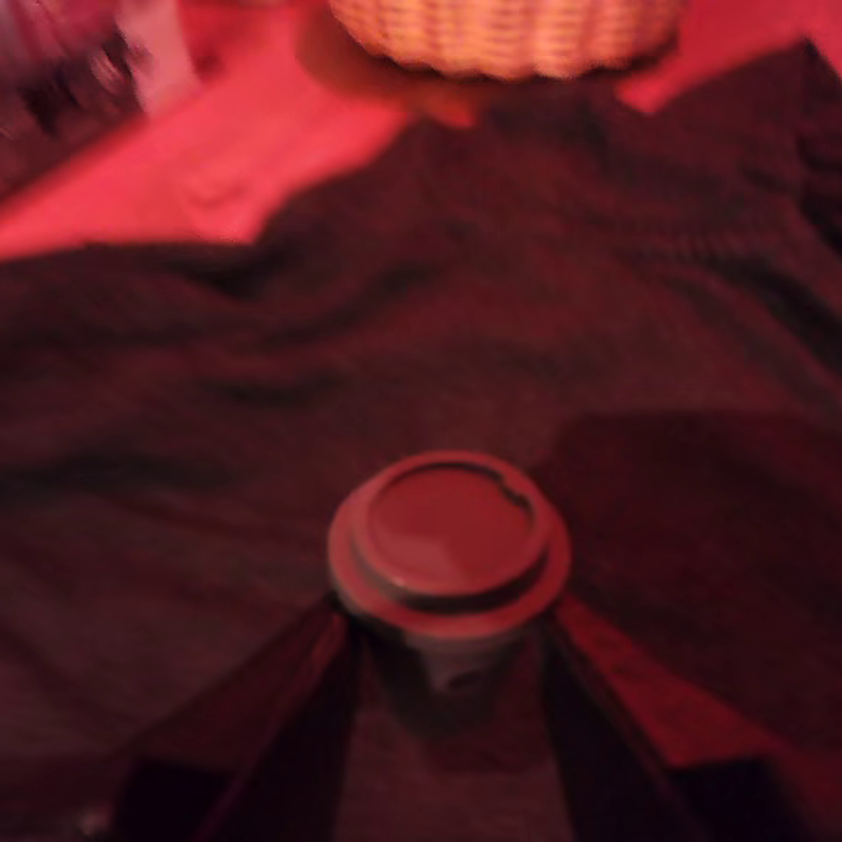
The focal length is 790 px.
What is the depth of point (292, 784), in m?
0.09
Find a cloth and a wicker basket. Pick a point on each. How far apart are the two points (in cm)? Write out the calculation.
Cloth: at (693, 311), depth ≈ 27.6 cm
Wicker basket: at (502, 39), depth ≈ 42.3 cm
Difference across the image ≈ 17.3 cm
Depth difference = 42.3 - 27.6 = 14.7 cm
Straight-line distance = sqrt(difference across the image^2 + depth difference^2) = sqrt(17.3^2 + 14.7^2) = 22.7 cm
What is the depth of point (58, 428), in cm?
26.5
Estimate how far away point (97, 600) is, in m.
0.25
